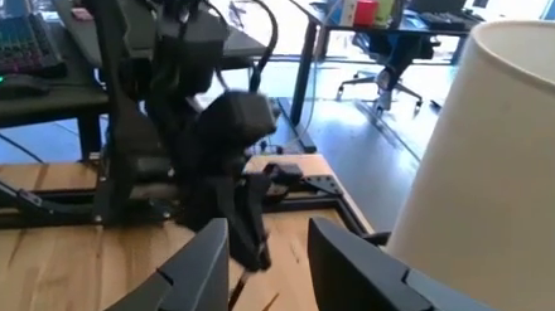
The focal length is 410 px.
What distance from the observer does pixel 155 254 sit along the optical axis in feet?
1.975

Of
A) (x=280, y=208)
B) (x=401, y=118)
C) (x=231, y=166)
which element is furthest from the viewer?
(x=401, y=118)

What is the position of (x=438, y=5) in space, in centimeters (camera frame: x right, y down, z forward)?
(99.8, -94.2, 267.7)

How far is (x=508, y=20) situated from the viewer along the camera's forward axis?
294 millimetres

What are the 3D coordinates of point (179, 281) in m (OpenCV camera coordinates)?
(-0.016, 0.021, 0.067)

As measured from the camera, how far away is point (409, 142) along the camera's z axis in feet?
9.615

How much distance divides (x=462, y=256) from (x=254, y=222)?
14.8cm

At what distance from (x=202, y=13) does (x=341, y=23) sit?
79.77 inches

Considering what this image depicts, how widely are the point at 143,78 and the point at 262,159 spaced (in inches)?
20.31

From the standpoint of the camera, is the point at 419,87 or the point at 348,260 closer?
the point at 348,260

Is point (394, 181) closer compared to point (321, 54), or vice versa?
point (394, 181)

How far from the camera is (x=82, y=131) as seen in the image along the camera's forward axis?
89.8cm

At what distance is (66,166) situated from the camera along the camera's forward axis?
29.36 inches

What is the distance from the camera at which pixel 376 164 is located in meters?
2.619

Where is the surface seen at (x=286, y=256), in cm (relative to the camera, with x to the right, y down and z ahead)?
(1.3, 15.9, 64.5)

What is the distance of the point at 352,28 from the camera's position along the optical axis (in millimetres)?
2245

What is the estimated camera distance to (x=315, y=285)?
0.322ft

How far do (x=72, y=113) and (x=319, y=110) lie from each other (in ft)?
8.160

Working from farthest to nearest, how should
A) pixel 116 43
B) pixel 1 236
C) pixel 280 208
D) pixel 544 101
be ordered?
pixel 280 208, pixel 1 236, pixel 116 43, pixel 544 101

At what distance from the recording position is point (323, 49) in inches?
145.71

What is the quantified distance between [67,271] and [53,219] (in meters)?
0.104

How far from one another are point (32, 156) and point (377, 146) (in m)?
2.368

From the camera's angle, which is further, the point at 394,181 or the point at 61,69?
the point at 394,181
